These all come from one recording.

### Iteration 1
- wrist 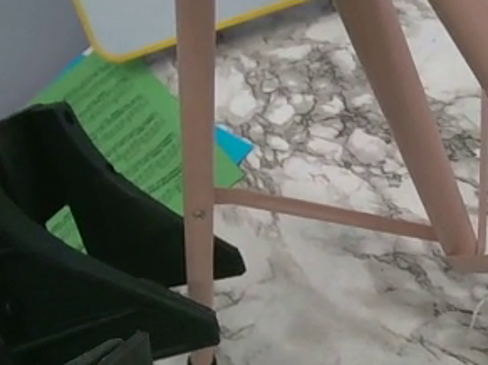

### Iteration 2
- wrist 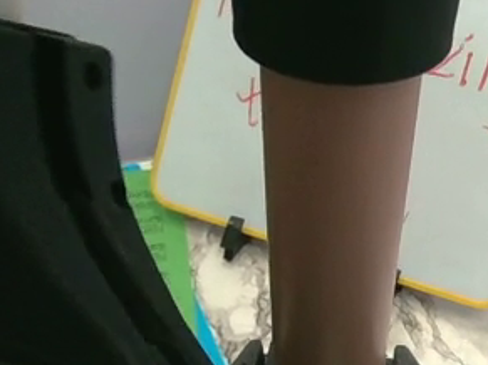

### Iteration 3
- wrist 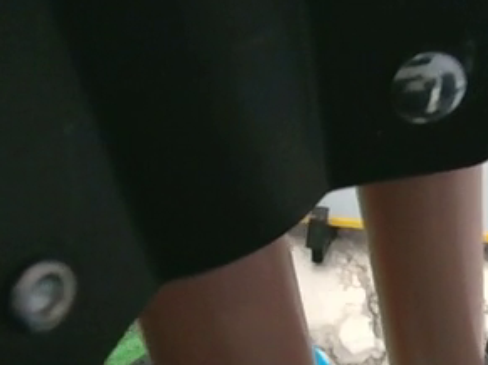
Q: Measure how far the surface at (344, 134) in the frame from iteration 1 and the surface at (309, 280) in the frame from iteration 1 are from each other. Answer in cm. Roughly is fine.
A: 12

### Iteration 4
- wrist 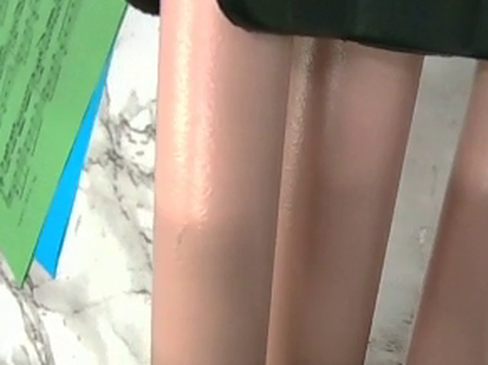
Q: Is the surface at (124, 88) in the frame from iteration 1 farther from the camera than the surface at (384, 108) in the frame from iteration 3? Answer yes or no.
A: Yes

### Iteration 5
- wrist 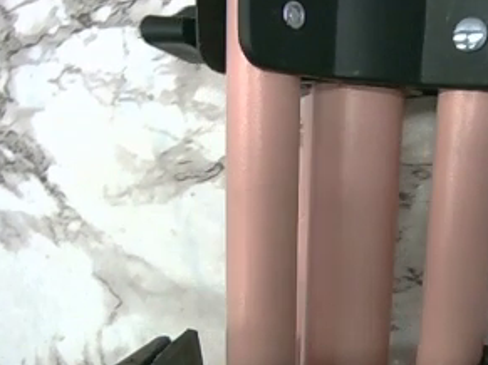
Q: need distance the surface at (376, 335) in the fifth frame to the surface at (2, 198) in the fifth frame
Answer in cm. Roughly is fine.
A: 20
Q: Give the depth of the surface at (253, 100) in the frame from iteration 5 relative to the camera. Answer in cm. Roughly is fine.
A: 12
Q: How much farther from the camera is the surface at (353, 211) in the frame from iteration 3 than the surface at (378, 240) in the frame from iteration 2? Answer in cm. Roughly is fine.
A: 38
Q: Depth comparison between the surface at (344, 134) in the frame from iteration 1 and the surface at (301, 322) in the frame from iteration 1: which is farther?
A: surface at (344, 134) in the frame from iteration 1
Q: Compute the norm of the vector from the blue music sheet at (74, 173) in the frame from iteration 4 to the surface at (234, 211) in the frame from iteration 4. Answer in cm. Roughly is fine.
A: 25
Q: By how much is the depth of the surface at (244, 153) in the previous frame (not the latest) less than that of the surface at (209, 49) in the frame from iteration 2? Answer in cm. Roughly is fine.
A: 56
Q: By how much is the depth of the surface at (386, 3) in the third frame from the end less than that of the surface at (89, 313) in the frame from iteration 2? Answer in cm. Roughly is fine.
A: 10
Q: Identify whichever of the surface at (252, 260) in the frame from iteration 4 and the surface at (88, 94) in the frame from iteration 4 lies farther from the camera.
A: surface at (88, 94) in the frame from iteration 4
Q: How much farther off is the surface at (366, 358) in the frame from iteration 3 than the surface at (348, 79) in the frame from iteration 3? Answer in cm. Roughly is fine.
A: 34
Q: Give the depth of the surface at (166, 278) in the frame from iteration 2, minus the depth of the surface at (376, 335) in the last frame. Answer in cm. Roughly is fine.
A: 47
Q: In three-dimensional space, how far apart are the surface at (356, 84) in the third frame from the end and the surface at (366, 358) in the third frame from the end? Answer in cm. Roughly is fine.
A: 36
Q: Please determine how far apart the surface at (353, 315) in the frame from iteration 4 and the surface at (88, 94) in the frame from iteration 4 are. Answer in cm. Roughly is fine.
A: 24
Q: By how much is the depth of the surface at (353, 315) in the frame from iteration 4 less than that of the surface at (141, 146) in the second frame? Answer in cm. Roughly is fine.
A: 70
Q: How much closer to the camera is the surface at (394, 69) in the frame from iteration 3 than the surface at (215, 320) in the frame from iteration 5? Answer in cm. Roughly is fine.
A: 14
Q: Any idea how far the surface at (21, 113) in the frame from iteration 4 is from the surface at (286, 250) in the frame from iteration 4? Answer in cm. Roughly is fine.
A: 29
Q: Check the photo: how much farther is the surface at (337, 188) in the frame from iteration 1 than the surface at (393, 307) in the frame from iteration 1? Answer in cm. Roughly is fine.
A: 8
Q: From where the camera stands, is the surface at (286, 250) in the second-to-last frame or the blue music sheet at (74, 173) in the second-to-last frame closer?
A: surface at (286, 250) in the second-to-last frame
